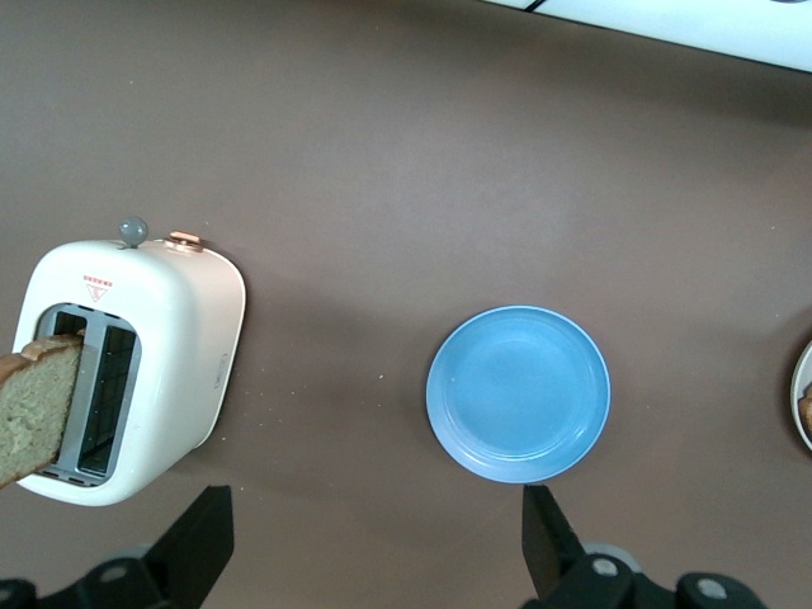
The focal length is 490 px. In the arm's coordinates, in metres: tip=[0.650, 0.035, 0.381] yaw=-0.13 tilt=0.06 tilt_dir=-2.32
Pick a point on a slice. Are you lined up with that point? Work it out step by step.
Slice: at (38, 377)
Spot straight below the gripper: (413, 316)
Gap right in the image ≈ -0.278 m
Gap up in the image ≈ -0.011 m
Image right, in the arm's axes = (cos(yaw), sin(yaw)) = (cos(-0.13), sin(-0.13)) = (0.992, -0.130)
Image up, in the arm's axes = (-sin(yaw), cos(yaw)) = (0.130, 0.992)
Move = gap right × image right + gap up × image up = -0.278 × (0.992, -0.130) + (-0.011) × (0.130, 0.992) = (-0.277, 0.025) m
Goal = tip + move = (0.650, 0.035) + (-0.277, 0.025) = (0.373, 0.060) m
Length of the move = √((-0.277)² + 0.025²) = 0.278 m
Lined up (within 0.02 m)? 0.278 ≥ 0.02, so no
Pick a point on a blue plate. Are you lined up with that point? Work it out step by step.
Blue plate: at (517, 390)
Spot straight below the gripper: (413, 316)
Gap right in the image ≈ 0.114 m
Gap up in the image ≈ -0.085 m
Image right, in the arm's axes = (cos(yaw), sin(yaw)) = (cos(-0.13), sin(-0.13)) = (0.992, -0.130)
Image up, in the arm's axes = (-sin(yaw), cos(yaw)) = (0.130, 0.992)
Move = gap right × image right + gap up × image up = 0.114 × (0.992, -0.130) + (-0.085) × (0.130, 0.992) = (0.102, -0.099) m
Goal = tip + move = (0.650, 0.035) + (0.102, -0.099) = (0.752, -0.064) m
Length of the move = √(0.102² + (-0.099)²) = 0.142 m
Lined up (within 0.02 m)? 0.142 ≥ 0.02, so no
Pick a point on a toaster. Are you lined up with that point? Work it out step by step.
Toaster: at (156, 307)
Spot straight below the gripper: (413, 316)
Gap right in the image ≈ -0.201 m
Gap up in the image ≈ 0.036 m
Image right, in the arm's axes = (cos(yaw), sin(yaw)) = (cos(-0.13), sin(-0.13)) = (0.992, -0.130)
Image up, in the arm's axes = (-sin(yaw), cos(yaw)) = (0.130, 0.992)
Move = gap right × image right + gap up × image up = -0.201 × (0.992, -0.130) + 0.036 × (0.130, 0.992) = (-0.195, 0.062) m
Goal = tip + move = (0.650, 0.035) + (-0.195, 0.062) = (0.455, 0.097) m
Length of the move = √((-0.195)² + 0.062²) = 0.205 m
Lined up (within 0.02 m)? 0.205 ≥ 0.02, so no
